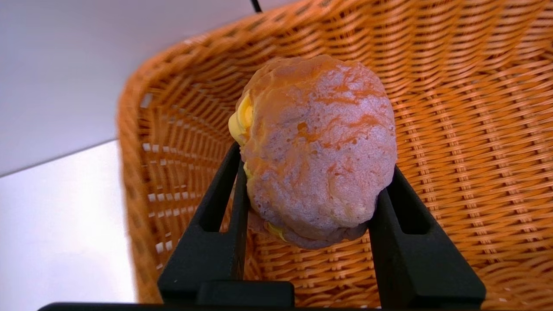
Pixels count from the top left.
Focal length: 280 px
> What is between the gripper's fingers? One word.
Bun
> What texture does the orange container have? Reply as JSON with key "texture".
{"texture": "woven"}
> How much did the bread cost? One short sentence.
The photo doesn't show what the bread cost.
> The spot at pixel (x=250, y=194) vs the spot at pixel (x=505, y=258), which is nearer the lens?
the spot at pixel (x=250, y=194)
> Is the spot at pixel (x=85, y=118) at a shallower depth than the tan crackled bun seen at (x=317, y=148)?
no
